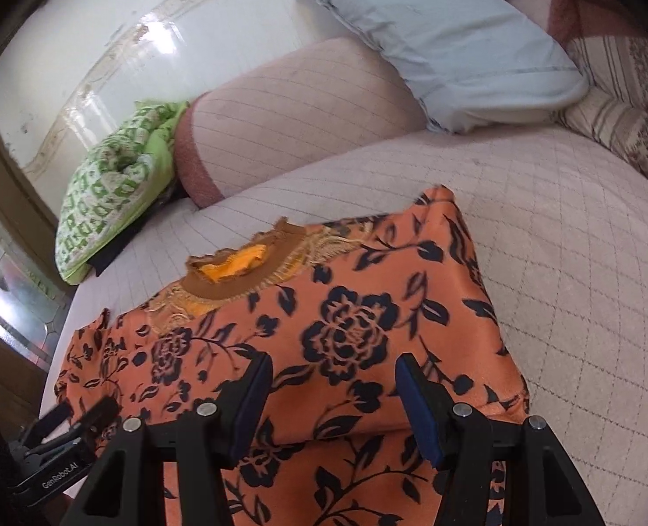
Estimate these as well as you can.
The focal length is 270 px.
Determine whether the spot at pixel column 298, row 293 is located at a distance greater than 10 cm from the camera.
Yes
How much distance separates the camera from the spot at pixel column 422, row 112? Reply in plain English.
From where the picture was taken, the spot at pixel column 422, row 112 is about 40 cm away.
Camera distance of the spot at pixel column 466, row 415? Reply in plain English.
The spot at pixel column 466, row 415 is at a depth of 7 cm.
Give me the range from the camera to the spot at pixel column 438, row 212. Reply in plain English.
The spot at pixel column 438, row 212 is at a depth of 20 cm.
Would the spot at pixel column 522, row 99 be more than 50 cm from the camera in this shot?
No
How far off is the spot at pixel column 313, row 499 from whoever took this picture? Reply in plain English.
The depth of the spot at pixel column 313, row 499 is 12 cm.
